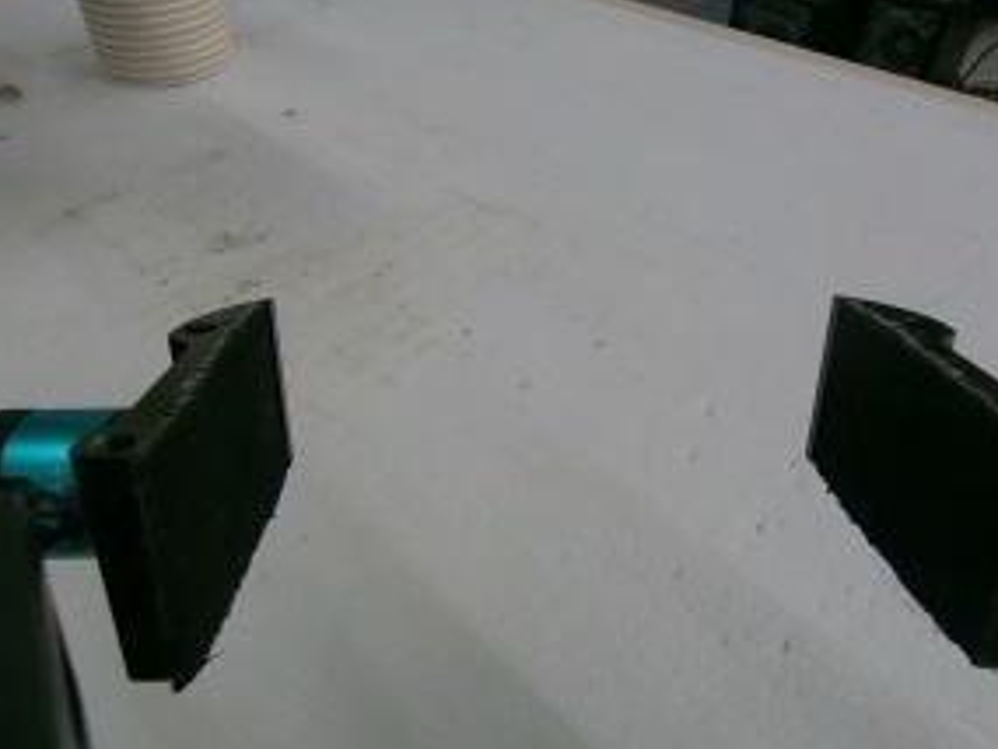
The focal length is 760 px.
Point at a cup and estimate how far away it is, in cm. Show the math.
Position in the image: (159, 22)
Edge pixels: (89, 28), (229, 28)
Apparent span = 229 - 89 = 140 px
True span ≈ 6.9 cm
Depth = focal length × true span / apparent span = 760 × 6.9 / 140 = 37.5 cm
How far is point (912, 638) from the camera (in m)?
0.175
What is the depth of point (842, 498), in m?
0.110
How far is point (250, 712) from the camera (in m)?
0.162
